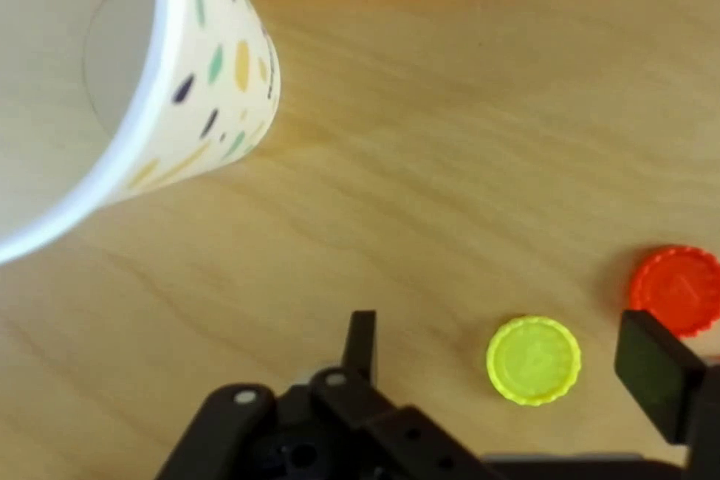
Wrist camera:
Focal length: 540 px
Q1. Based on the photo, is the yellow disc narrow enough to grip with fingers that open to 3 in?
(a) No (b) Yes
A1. (b)

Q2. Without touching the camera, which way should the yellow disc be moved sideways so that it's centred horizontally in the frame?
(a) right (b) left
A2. (b)

